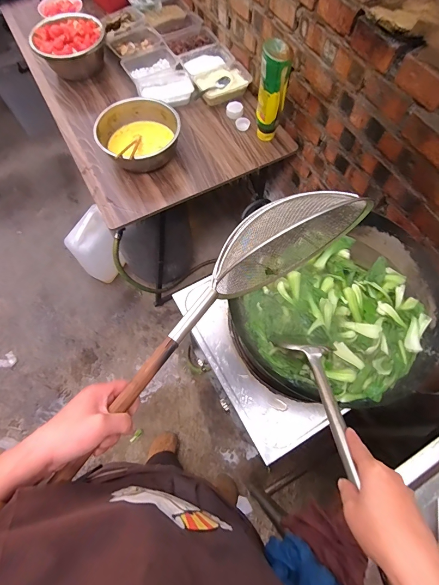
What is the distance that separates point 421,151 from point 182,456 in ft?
4.179

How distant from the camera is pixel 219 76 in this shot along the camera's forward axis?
3.367ft

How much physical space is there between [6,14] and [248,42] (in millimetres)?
1029

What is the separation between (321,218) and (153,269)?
82.6 centimetres

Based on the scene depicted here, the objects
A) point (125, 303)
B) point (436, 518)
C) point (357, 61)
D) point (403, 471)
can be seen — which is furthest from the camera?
point (125, 303)

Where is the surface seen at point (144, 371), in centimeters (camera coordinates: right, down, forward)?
(-9.2, 9.6, 39.0)

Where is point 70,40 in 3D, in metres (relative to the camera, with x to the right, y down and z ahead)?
(-0.477, -0.808, 1.026)

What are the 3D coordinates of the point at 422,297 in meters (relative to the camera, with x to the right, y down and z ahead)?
(0.436, 0.011, 0.687)

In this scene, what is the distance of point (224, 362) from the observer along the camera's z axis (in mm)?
749

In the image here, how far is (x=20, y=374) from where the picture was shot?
4.561ft

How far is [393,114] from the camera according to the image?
64.5 cm

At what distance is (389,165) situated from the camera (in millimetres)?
715

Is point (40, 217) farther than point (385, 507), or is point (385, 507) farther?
point (40, 217)

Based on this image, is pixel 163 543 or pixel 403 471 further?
pixel 403 471

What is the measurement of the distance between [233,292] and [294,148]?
1.913 ft

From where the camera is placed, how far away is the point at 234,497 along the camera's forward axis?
4.011 feet

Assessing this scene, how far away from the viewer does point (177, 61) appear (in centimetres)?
105.1

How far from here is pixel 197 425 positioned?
1343mm

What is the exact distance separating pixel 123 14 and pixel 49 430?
4.545 feet

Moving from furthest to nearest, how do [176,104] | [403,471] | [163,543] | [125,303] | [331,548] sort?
[125,303] > [176,104] > [403,471] > [331,548] > [163,543]

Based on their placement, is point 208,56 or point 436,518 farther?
point 208,56

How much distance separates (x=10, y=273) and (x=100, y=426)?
61.50 inches

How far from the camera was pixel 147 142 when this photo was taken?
3.064 ft
